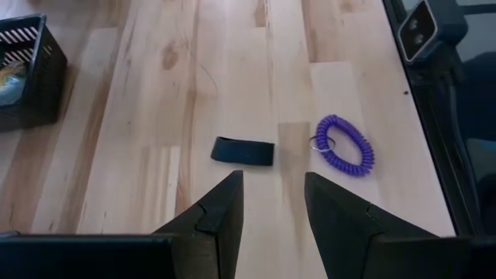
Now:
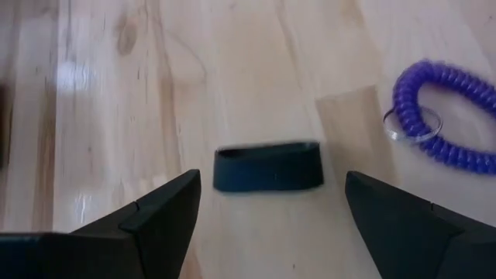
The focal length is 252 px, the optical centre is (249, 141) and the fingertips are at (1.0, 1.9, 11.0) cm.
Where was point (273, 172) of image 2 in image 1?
[247, 153]
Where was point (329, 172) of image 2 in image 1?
[277, 161]
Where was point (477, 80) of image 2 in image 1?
[355, 130]
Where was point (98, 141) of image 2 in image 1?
[136, 118]
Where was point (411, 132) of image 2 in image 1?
[320, 147]
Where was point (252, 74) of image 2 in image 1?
[245, 100]
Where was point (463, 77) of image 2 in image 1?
[349, 127]
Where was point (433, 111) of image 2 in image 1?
[333, 139]
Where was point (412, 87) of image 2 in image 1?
[326, 126]
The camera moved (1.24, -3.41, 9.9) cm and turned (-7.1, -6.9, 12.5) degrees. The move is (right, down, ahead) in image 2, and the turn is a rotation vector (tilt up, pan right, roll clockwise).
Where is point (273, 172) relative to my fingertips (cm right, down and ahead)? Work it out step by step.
Match in image 1: (247, 153)
Lens distortion: small
Without the rotation = (247, 153) rotated by (7.1, 6.9, -12.5) degrees = (277, 119)
Disparity in y = 119 - 172 = -53 px
Pixels from centre = 119 - 141 = -22 px
Depth = (focal length * move down - pixels from centre * move ahead) / disparity = (252 * (-3.41) - (-22) * 9.9) / (-53) = (-859.32 - (-217.8)) / (-53) = -641.52 / (-53) = 12.1 cm
Right of the camera = (x - centre x) * depth / focal length = (273 - 249) * 12.1 / 252 = 1.2 cm
Down from the camera = (y - centre y) * depth / focal length = (172 - 141) * 12.1 / 252 = 1.5 cm
Offset = (right, down, depth) - fingertips = (1.2, 1.5, 12.1) - (1.0, 1.9, 11.0) = (0.2, -0.4, 1.1) cm
If I closed now, would that point be between the fingertips? maybe
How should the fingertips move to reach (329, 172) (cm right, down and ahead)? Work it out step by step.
Match in image 1: (277, 161)
Lens distortion: small
Without the rotation = (277, 161) rotated by (7.1, 6.9, -12.5) degrees = (308, 120)
Disparity in y = 120 - 172 = -52 px
Pixels from centre = 120 - 141 = -21 px
Depth = (focal length * move down - pixels from centre * move ahead) / disparity = (252 * (-3.41) - (-21) * 9.9) / (-52) = (-859.32 - (-207.9)) / (-52) = -651.42 / (-52) = 12.5 cm
Right of the camera = (x - centre x) * depth / focal length = (329 - 249) * 12.5 / 252 = 4.0 cm
Down from the camera = (y - centre y) * depth / focal length = (172 - 141) * 12.5 / 252 = 1.5 cm
Offset = (right, down, depth) - fingertips = (4.0, 1.5, 12.5) - (1.0, 1.9, 11.0) = (3.0, -0.4, 1.5) cm
If I closed now, would that point be between the fingertips? no
